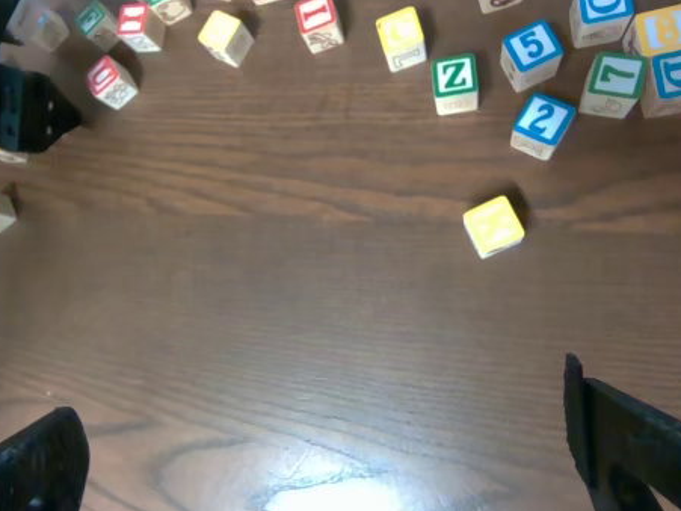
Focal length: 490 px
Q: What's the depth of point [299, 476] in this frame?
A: 36.7 centimetres
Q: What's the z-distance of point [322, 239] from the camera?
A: 38.9 centimetres
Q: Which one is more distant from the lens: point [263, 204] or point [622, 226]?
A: point [263, 204]
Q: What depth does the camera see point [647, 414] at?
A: 7.8 centimetres
